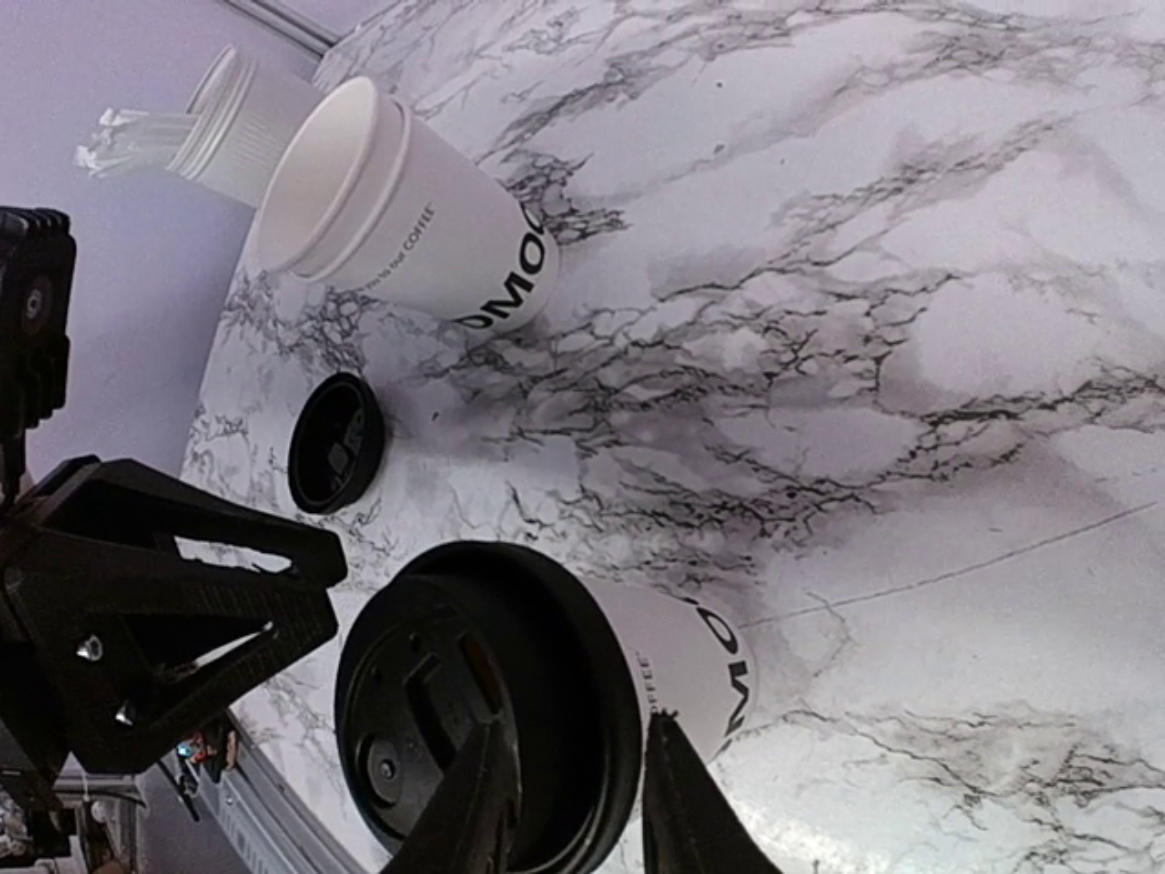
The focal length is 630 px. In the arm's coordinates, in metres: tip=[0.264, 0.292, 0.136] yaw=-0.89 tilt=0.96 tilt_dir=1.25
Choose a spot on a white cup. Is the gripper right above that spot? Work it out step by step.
White cup: at (377, 210)
Going straight down, the gripper lands at: (644, 729)
Error right in the picture ≈ -0.099 m
Error up in the picture ≈ 0.162 m
Picture right, in the arm's axes = (cos(yaw), sin(yaw)) = (cos(-0.89), sin(-0.89)) = (0.629, -0.777)
Picture up, in the arm's axes = (-sin(yaw), cos(yaw)) = (0.777, 0.629)
Move = error right · picture right + error up · picture up = -0.099 · (0.629, -0.777) + 0.162 · (0.777, 0.629) = (0.064, 0.179) m
Target = tip + move = (0.264, 0.292) + (0.064, 0.179) = (0.328, 0.471) m
Length of the move = √(0.064² + 0.179²) = 0.190 m
Lined up (within 0.02 m)? 0.190 ≥ 0.02, so no
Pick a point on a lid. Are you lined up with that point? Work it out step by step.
Lid: at (337, 441)
Going straight down, the gripper lands at: (644, 729)
Error right in the picture ≈ -0.285 m
Error up in the picture ≈ 0.134 m
Picture right, in the arm's axes = (cos(yaw), sin(yaw)) = (cos(-0.89), sin(-0.89)) = (0.629, -0.777)
Picture up, in the arm's axes = (-sin(yaw), cos(yaw)) = (0.777, 0.629)
Move = error right · picture right + error up · picture up = -0.285 · (0.629, -0.777) + 0.134 · (0.777, 0.629) = (-0.075, 0.306) m
Target = tip + move = (0.264, 0.292) + (-0.075, 0.306) = (0.189, 0.598) m
Length of the move = √((-0.075)² + 0.306²) = 0.315 m
Lined up (within 0.02 m)? 0.315 ≥ 0.02, so no
